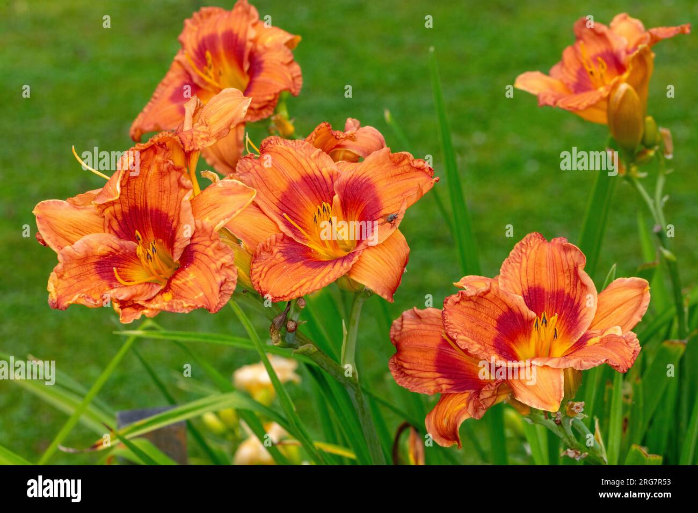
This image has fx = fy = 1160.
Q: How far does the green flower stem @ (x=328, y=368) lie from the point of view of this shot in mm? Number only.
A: 697
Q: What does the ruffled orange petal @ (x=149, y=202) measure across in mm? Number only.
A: 54
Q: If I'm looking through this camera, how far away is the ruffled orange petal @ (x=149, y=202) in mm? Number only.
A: 682
